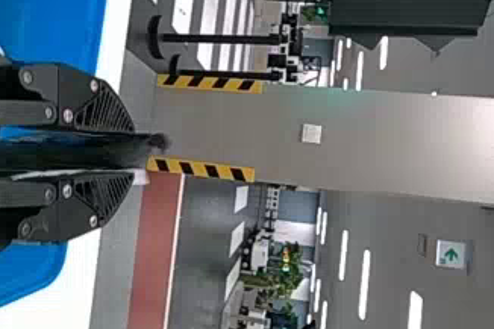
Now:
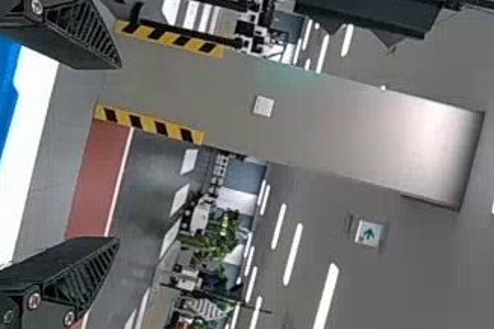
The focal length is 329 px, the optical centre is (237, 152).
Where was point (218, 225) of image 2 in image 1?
[280, 260]
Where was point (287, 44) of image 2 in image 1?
[320, 68]
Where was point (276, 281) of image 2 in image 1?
[351, 315]
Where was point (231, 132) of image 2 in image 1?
[282, 165]
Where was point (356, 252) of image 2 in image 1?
[440, 277]
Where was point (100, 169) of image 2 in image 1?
[158, 218]
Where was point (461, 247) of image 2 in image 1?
out of view
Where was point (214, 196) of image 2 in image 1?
[270, 230]
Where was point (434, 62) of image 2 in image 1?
[488, 58]
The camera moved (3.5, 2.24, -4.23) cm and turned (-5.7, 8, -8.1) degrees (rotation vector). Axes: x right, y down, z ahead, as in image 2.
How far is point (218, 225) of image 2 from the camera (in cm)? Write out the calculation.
Same point in image 1: (280, 260)
Lens distortion: small
With the camera's turn undone = (280, 260) rotated by (5.7, -8, 8.1) degrees = (221, 226)
Shift in x = 221 - 218 = 3 px, too small to triangulate
Depth ≈ 761.7 cm
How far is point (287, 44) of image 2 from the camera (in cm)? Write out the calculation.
Same point in image 1: (320, 68)
Lens distortion: small
With the camera's turn undone = (320, 68) rotated by (5.7, -8, 8.1) degrees = (288, 45)
Shift in x = 288 - 287 = 1 px, too small to triangulate
Depth ≈ 772.4 cm
